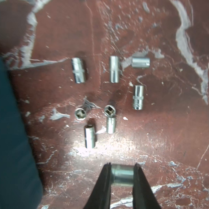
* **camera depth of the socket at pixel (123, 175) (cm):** 9
